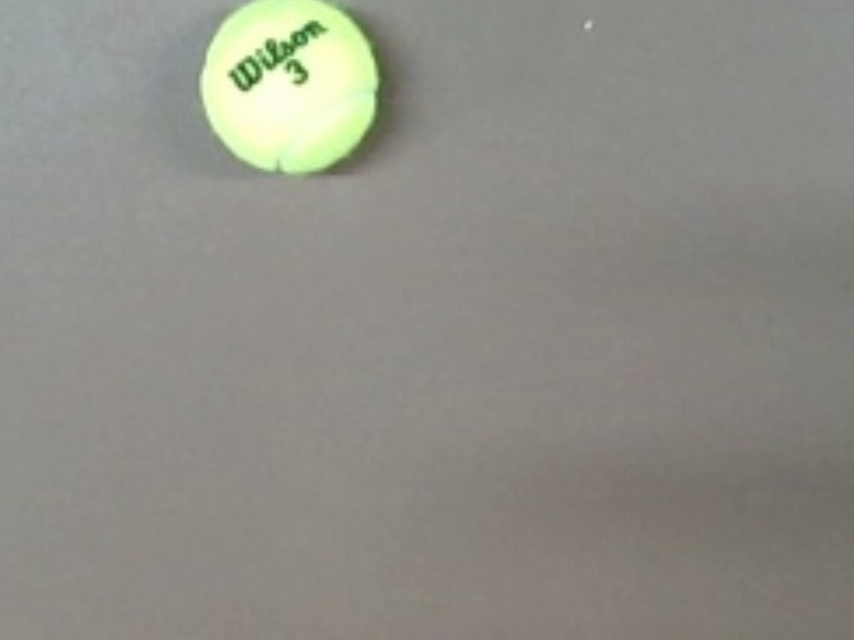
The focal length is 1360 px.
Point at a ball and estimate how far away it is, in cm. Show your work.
Position in the image: (292, 78)
Opposite edges: (201, 83), (376, 83)
Apparent size = 376 - 201 = 175 px
Real size: about 6.7 cm
Distance from the camera = focal length * real size / apparent size = 1360 * 6.7 / 175 = 52.1 cm
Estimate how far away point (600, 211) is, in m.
0.574
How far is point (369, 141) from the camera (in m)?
0.571
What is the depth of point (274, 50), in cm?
50.5
